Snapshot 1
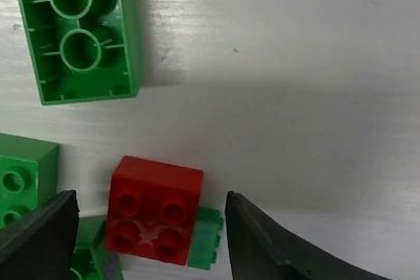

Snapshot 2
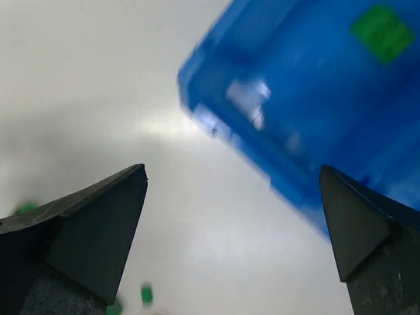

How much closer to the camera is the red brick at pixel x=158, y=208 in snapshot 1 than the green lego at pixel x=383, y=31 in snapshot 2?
12.1 cm
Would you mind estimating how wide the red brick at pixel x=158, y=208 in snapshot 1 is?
3.1 cm
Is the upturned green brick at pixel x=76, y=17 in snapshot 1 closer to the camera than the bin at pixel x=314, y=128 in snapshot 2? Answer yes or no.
yes
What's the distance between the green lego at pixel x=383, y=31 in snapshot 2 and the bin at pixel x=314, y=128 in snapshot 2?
10.8 cm
